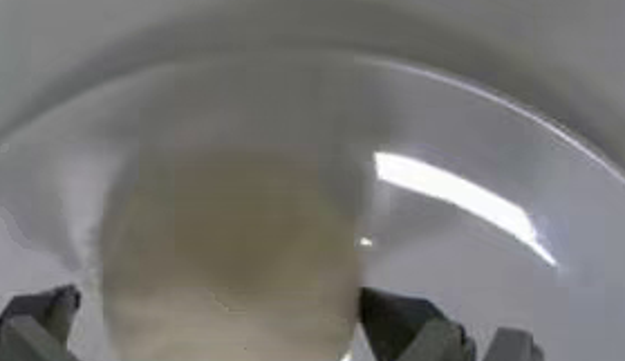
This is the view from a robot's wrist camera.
**Tell me how far into the scene the baozi located at [231, 241] sits, measured from the camera.
A. 46.6cm
B. 23.5cm**
B

**Tell me how far into the scene the spot at [464, 106] sits, measured from the camera.
A. 22.8cm
B. 12.9cm
C. 7.2cm
D. 40.6cm**
A

**Tell me how far into the scene the spot at [252, 131] sits, measured from the camera.
A. 22.7cm
B. 35.1cm**
A

**Tell me how far into the scene the spot at [596, 162] sits, measured from the camera.
A. 5.9cm
B. 46.2cm
C. 23.3cm
D. 11.8cm**
C

**Tell me how far into the scene the spot at [198, 81] sits, measured from the camera.
A. 2.2cm
B. 10.2cm
C. 4.8cm
D. 21.8cm**
D

